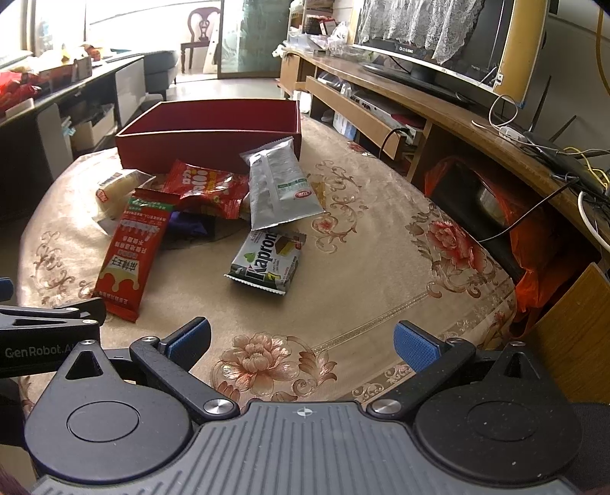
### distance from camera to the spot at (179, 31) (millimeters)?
Roughly 2486 mm.

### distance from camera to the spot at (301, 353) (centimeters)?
Roughly 22.4 cm.

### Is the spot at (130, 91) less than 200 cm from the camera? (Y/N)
Y.

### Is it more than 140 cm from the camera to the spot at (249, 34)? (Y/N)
Y.

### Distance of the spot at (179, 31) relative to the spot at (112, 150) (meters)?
Roughly 3.577 m.

